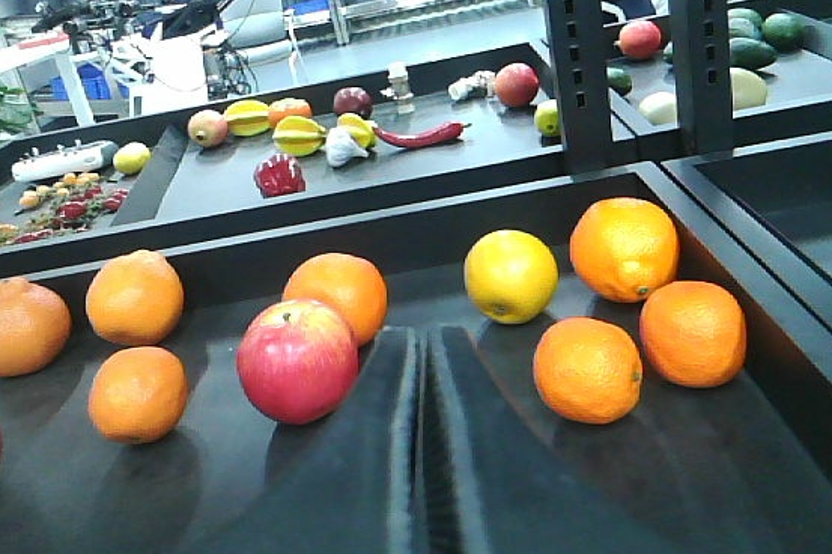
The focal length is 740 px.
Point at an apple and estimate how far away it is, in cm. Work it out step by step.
Location: (297, 359)
Edges: (253, 404), (341, 317)
Span in the image = √((341 − 253)² + (404 − 317)²) = 124 px
True span ≈ 9.3 cm
Depth = focal length × true span ÷ span in the image = 740 × 9.3 ÷ 124 = 55.5 cm
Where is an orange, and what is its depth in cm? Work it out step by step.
Location: (692, 321)
Edges: (692, 282), (692, 386)
Span in the image = 386 − 282 = 104 px
True span ≈ 7.4 cm
Depth = focal length × true span ÷ span in the image = 740 × 7.4 ÷ 104 = 52.7 cm
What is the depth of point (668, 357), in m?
0.531
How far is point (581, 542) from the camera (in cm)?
6.4
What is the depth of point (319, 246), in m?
0.814
